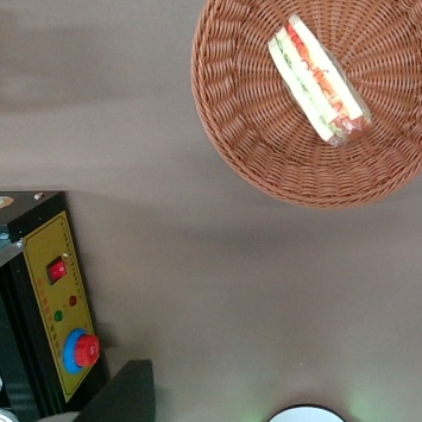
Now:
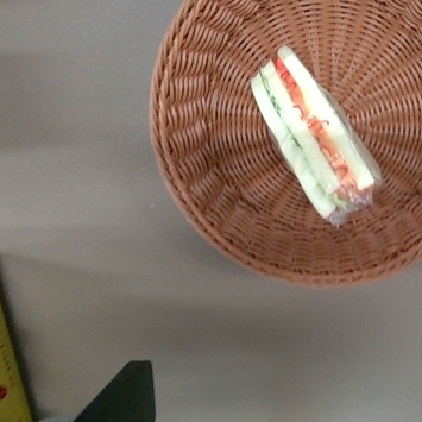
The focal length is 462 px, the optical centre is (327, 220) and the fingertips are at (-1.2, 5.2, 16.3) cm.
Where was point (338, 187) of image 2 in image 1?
[335, 118]
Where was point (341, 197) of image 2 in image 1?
[338, 125]
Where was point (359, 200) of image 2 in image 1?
[351, 127]
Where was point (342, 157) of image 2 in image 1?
[338, 96]
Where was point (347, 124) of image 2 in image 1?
[343, 74]
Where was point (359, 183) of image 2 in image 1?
[351, 115]
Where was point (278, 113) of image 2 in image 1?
[290, 66]
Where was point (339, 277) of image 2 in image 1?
[339, 200]
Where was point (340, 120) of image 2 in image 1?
[337, 70]
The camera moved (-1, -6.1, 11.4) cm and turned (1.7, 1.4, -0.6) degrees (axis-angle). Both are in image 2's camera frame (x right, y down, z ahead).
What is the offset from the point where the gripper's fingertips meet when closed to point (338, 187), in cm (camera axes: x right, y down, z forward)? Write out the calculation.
Same point in image 1: (335, 118)
Lens distortion: small
Without the rotation = (335, 118) rotated by (-1.7, -1.4, 0.6) degrees = (325, 132)
Disparity in y = 132 − 187 = -55 px
Pixels from centre = 132 − 220 = -88 px
Depth = (focal length × move down − pixels from centre × move ahead) / disparity = (462 × (-6.1) − (-88) × 11.4) / (-55) = (-2818.2 − (-1003.2)) / (-55) = -1815 / (-55) = 33.0 cm
Right of the camera = (x − centre x) × depth / focal length = (338 − 327) × 33.0 / 462 = 0.8 cm
Down from the camera = (y − centre y) × depth / focal length = (187 − 220) × 33.0 / 462 = -2.4 cm
From the fingertips = (right, down, depth) − fingertips = (0.8, -2.4, 33.0) − (-1.2, 5.2, 16.3) = (2.0, -7.6, 16.7) cm
Would the fingertips close on that exact spot? no
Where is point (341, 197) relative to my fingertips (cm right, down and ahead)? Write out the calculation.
Same point in image 1: (338, 125)
Lens distortion: small
Without the rotation = (338, 125) rotated by (-1.7, -1.4, 0.6) degrees = (328, 139)
Disparity in y = 139 − 197 = -58 px
Pixels from centre = 139 − 220 = -81 px
Depth = (focal length × move down − pixels from centre × move ahead) / disparity = (462 × (-6.1) − (-81) × 11.4) / (-58) = (-2818.2 − (-923.4)) / (-58) = -1894.8 / (-58) = 32.7 cm
Right of the camera = (x − centre x) × depth / focal length = (341 − 327) × 32.7 / 462 = 1.0 cm
Down from the camera = (y − centre y) × depth / focal length = (197 − 220) × 32.7 / 462 = -1.6 cm
From the fingertips = (right, down, depth) − fingertips = (1.0, -1.6, 32.7) − (-1.2, 5.2, 16.3) = (2.2, -6.8, 16.4) cm
Would the fingertips close on that exact spot? no
